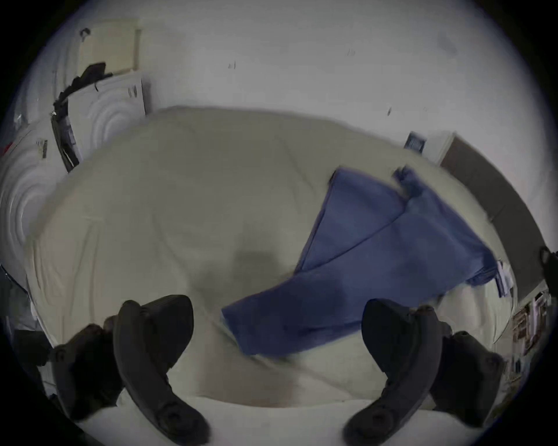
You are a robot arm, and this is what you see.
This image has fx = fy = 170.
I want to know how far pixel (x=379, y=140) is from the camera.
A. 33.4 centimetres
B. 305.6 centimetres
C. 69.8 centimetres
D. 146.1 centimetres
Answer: C.
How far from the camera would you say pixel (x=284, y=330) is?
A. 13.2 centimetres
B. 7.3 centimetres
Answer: A.
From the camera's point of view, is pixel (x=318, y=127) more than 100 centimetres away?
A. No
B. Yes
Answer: A.
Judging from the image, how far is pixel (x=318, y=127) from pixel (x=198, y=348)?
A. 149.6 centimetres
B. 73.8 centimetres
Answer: B.
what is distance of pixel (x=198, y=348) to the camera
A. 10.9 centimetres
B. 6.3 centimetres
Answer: A.
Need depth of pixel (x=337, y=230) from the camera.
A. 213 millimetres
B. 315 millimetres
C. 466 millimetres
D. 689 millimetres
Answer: A.
